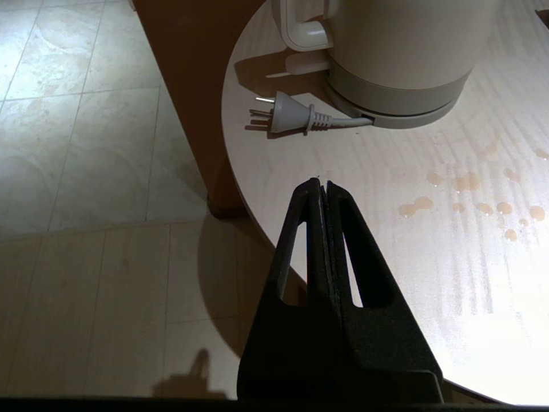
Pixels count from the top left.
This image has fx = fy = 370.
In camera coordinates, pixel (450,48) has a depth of 10.9 inches.
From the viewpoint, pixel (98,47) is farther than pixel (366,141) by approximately 46.3 inches.
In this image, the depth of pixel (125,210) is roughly 46.0 inches.
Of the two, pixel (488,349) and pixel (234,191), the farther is pixel (234,191).
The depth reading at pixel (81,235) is 44.7 inches.
